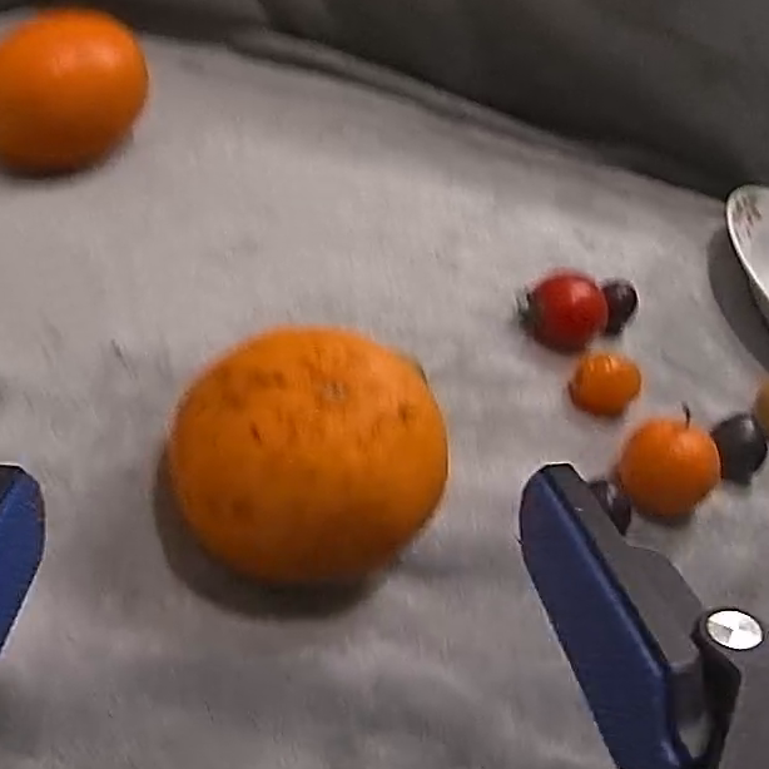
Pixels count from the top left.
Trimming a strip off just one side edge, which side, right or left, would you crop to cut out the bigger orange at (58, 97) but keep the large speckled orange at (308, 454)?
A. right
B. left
B
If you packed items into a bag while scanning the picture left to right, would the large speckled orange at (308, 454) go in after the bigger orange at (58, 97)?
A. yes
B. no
A
